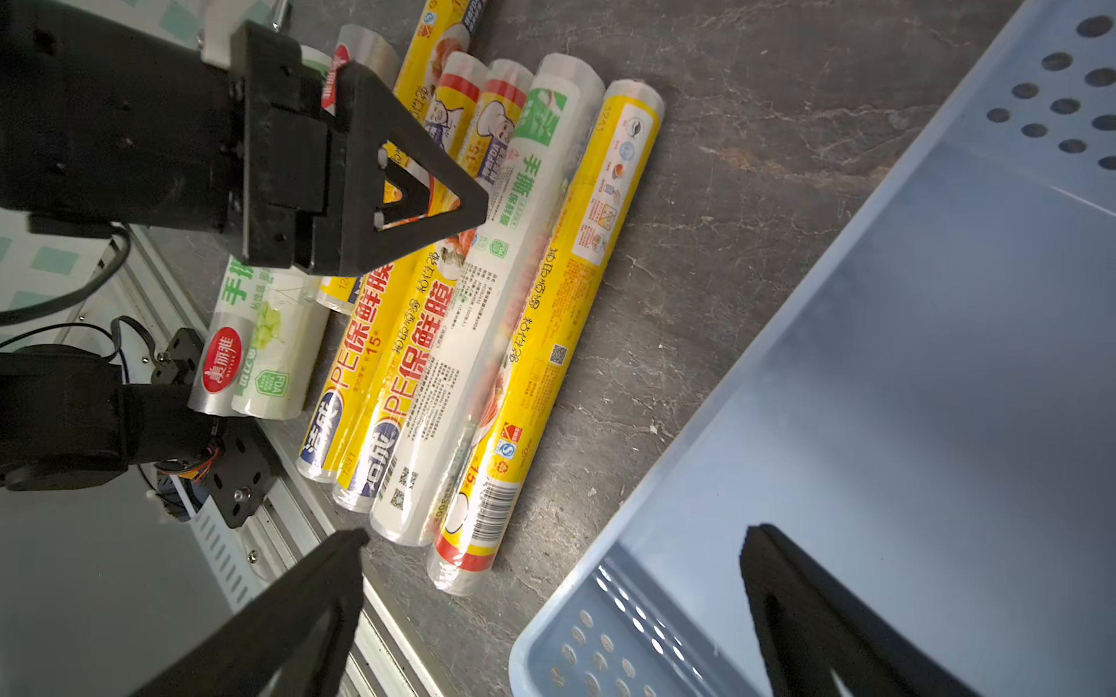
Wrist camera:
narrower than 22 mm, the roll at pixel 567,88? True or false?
False

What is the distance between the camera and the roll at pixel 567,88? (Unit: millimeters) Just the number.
246

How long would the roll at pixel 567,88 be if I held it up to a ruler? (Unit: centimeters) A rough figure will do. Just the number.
30

